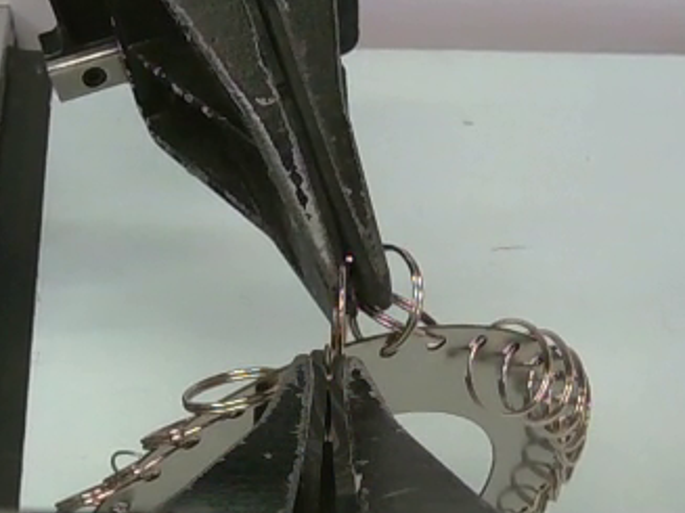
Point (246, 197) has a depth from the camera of 192 mm.
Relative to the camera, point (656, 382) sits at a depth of 519 mm.
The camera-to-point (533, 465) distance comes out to 228 mm.
